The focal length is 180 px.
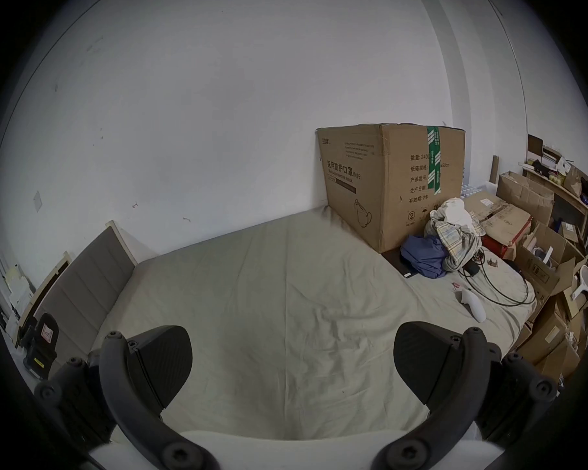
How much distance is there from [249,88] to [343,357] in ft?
4.10

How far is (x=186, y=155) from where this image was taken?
88.5 centimetres

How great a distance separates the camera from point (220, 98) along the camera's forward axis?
0.78 m

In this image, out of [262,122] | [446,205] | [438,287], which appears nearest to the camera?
[438,287]

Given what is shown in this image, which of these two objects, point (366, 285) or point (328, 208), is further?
point (328, 208)

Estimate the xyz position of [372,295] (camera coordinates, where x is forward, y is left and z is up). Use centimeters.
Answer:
(54.4, -25.3, -19.5)

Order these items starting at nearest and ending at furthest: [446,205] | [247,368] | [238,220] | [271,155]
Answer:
[247,368] → [446,205] → [271,155] → [238,220]

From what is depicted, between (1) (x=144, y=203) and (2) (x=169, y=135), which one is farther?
(1) (x=144, y=203)

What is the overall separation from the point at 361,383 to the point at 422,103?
179.7cm

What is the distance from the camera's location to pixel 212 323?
55.5cm

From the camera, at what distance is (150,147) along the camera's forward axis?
79.0cm

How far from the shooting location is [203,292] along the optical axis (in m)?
0.70

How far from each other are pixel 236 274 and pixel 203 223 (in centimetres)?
53.3

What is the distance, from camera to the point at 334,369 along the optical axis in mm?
372

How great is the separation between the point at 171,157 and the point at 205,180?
0.844ft

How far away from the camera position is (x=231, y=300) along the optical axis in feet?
2.10

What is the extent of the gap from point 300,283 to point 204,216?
78.2 cm

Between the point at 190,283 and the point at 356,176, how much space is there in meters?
0.89

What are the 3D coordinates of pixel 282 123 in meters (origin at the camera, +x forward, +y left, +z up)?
(0.934, 0.070, 0.639)

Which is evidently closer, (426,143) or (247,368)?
(247,368)

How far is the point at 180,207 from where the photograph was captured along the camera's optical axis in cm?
101.3

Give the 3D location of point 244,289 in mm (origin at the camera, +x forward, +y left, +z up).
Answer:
(680, 193, -211)

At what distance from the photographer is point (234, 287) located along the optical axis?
2.290 ft
